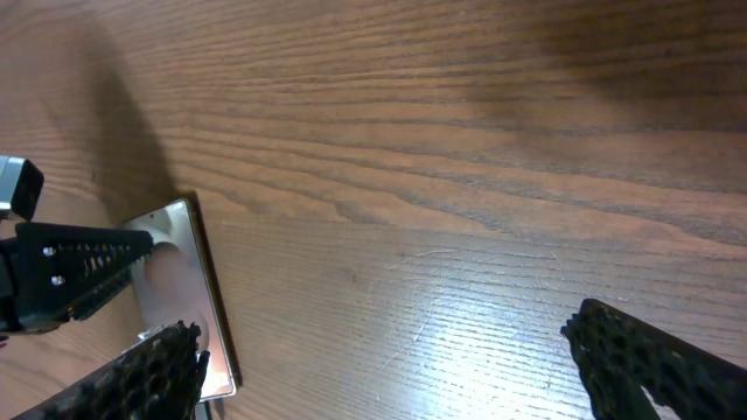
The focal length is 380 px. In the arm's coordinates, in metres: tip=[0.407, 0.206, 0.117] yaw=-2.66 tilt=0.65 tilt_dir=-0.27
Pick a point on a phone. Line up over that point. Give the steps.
Phone: pixel (175, 286)
Spot straight below the gripper: (483, 272)
Offset right in the image ≈ -0.254 m
Offset up in the image ≈ -0.033 m
Image right, in the arm's axes = (cos(yaw), sin(yaw)) = (cos(-2.66), sin(-2.66)) = (-0.886, -0.463)
Image up, in the arm's axes = (-sin(yaw), cos(yaw)) = (0.463, -0.886)
Move = offset right × image right + offset up × image up = -0.254 × (-0.886, -0.463) + (-0.033) × (0.463, -0.886) = (0.210, 0.147) m
Goal = tip + move = (0.407, 0.206) + (0.210, 0.147) = (0.617, 0.353) m
Length of the move = √(0.210² + 0.147²) = 0.256 m
Lined up before moving (within 0.02 m)? 0.256 ≥ 0.02, so no
